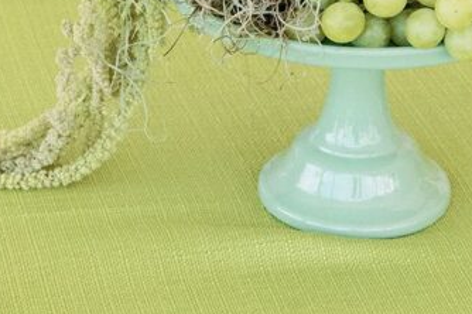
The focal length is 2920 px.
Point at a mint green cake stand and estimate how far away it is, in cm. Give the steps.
Location: (352, 147)
Opposite edges: (303, 43), (392, 236)
Size in the image = √((392 − 303)² + (236 − 43)²) = 213 px
Actual size ≈ 10.3 cm
Depth = focal length × actual size / size in the image = 2920 × 10.3 / 213 = 141.2 cm
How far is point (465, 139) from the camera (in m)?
1.489
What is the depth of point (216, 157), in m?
1.466
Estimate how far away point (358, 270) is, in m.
1.369
